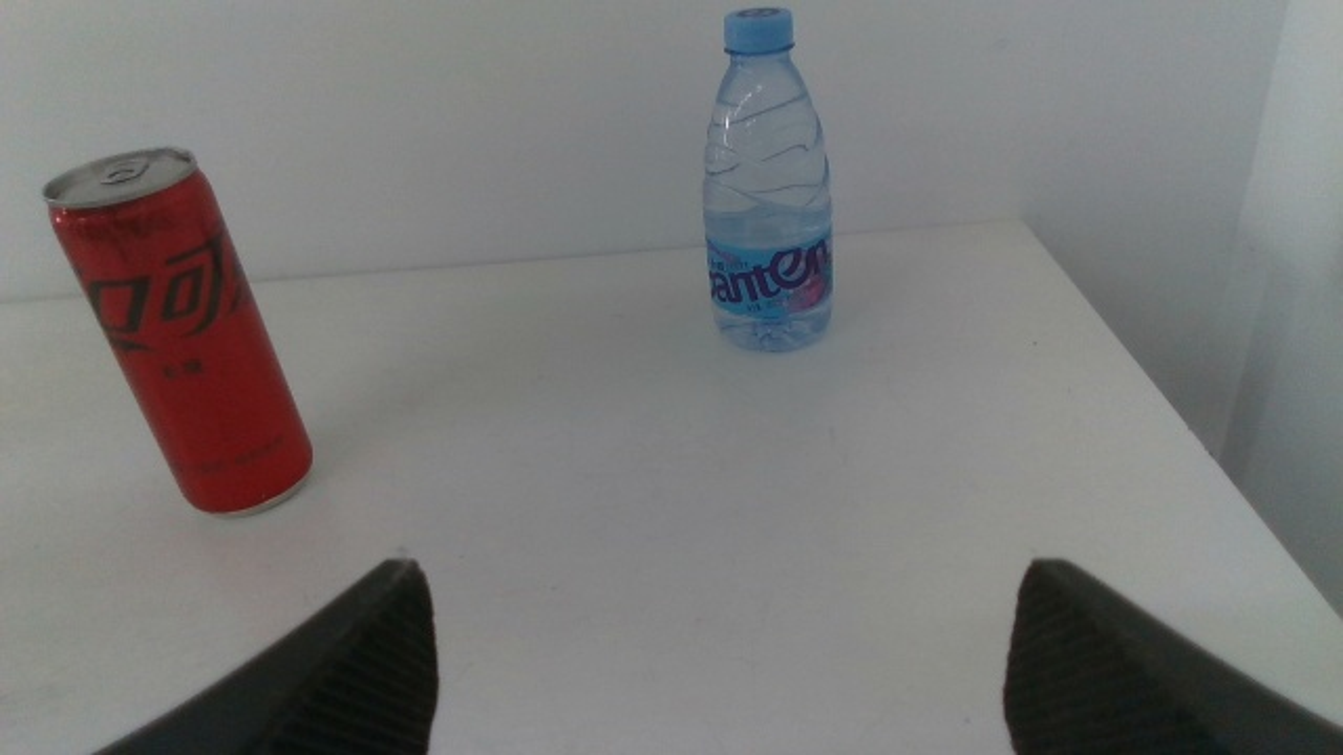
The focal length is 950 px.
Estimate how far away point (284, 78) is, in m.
0.578
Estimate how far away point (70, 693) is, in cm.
33.4
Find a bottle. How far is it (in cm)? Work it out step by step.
Location: (766, 166)
Edges: (704, 182), (828, 178)
Span in pixels = √((828 − 704)² + (182 − 178)²) = 124 px
Real span ≈ 6.0 cm
Distance = focal length × real span / span in pixels = 950 × 6.0 / 124 = 46.0 cm
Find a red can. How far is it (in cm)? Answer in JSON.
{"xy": [137, 221], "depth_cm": 33.7}
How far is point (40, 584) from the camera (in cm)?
38.7
